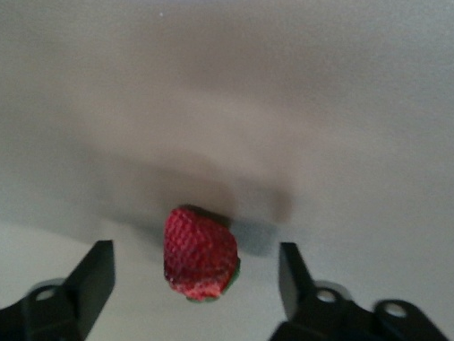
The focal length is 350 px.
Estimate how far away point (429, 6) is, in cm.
10.8
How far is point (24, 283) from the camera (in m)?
0.190
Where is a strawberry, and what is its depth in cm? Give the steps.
Position in the image: (201, 252)
Opposite edges: (201, 214), (201, 301)
Apparent size = 301 - 214 = 87 px
True size ~ 3.4 cm
Distance = focal length * true size / apparent size = 350 * 3.4 / 87 = 13.7 cm
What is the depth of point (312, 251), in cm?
16.3
